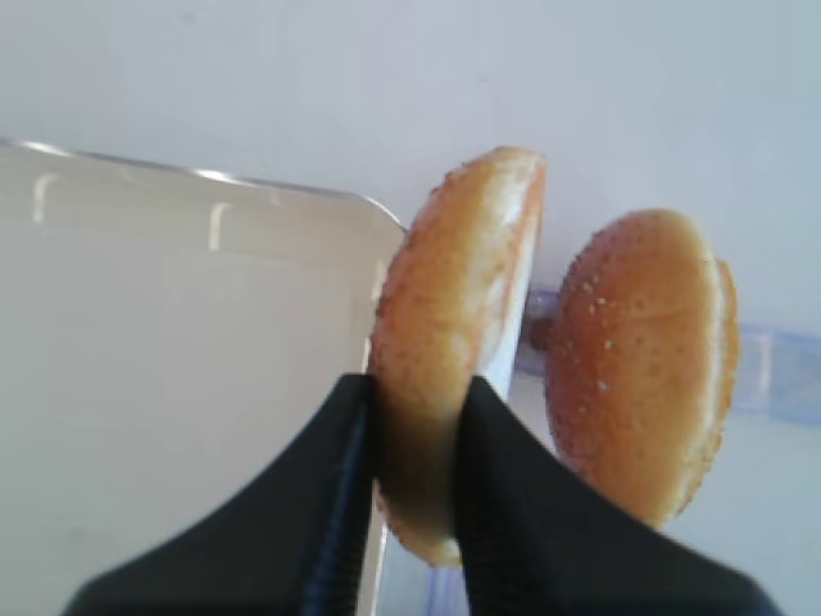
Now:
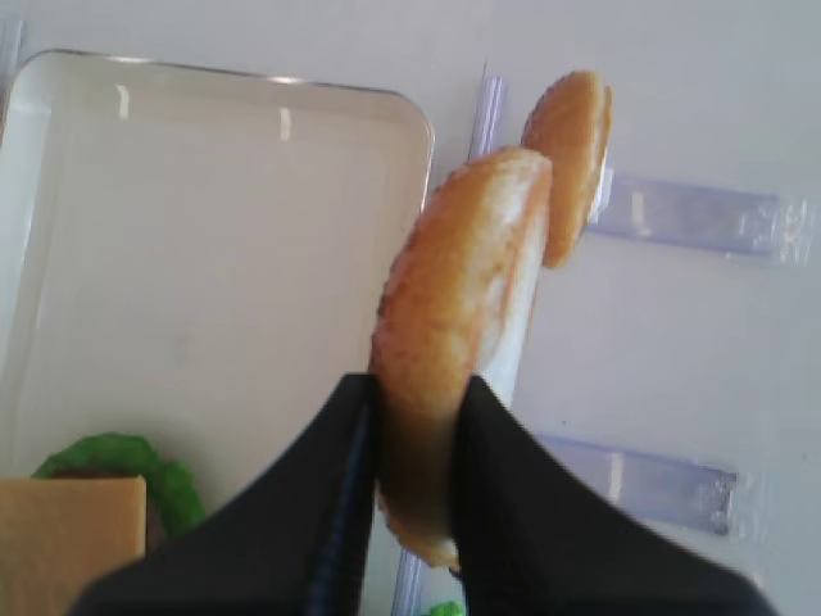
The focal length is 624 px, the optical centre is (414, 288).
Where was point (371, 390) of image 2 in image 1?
on the gripper
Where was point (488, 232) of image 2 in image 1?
moved
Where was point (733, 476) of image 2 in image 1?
out of view
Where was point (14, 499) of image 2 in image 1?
out of view
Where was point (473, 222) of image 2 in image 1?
moved
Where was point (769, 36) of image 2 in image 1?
out of view
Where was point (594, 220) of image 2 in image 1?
hidden
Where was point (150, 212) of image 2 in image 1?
out of view
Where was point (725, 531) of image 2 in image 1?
out of view
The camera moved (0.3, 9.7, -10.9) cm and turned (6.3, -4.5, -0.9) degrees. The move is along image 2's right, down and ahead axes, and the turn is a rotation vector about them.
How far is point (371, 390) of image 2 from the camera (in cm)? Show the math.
Match in image 1: it moves with the camera, so can't triangulate
Depth by eye: about 11.1 cm
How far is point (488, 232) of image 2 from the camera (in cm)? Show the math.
Match in image 1: it moved, so can't triangulate
Depth by eye: about 11.3 cm
